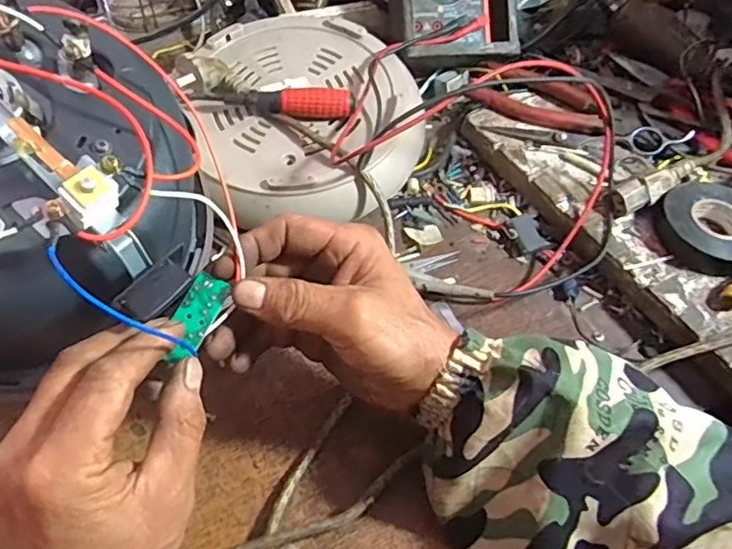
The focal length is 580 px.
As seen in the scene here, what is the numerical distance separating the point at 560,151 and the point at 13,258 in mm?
415

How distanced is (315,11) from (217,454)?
1.404ft

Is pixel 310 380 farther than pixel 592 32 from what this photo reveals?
No

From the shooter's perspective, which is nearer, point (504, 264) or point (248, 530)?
point (248, 530)

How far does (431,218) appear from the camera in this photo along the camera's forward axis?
47.7 cm

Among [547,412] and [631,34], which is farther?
[631,34]

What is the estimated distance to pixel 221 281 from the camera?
0.296 m

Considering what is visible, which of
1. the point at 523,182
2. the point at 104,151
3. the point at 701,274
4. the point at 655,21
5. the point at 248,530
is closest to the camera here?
the point at 104,151

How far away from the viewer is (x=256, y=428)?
0.367m

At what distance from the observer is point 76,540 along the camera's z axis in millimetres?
223

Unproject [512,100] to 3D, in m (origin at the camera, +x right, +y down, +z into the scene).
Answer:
(0.126, -0.151, 0.509)

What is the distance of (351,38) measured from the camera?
1.666ft

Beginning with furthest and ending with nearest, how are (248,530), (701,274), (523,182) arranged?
(523,182) → (701,274) → (248,530)

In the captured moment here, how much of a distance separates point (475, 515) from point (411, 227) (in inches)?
8.91

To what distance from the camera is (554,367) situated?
29.3 centimetres

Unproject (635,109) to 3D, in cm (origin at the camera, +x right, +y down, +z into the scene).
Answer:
(22.8, -14.0, 50.5)

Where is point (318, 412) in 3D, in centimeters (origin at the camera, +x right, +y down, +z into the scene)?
(-3.2, 9.0, 37.7)

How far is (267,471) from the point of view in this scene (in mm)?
352

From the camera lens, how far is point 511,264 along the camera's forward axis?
0.459 meters

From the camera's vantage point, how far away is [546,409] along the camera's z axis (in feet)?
0.959

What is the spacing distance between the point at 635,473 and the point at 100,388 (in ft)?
0.848

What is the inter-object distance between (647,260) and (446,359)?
21.3cm

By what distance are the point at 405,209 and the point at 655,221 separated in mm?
187
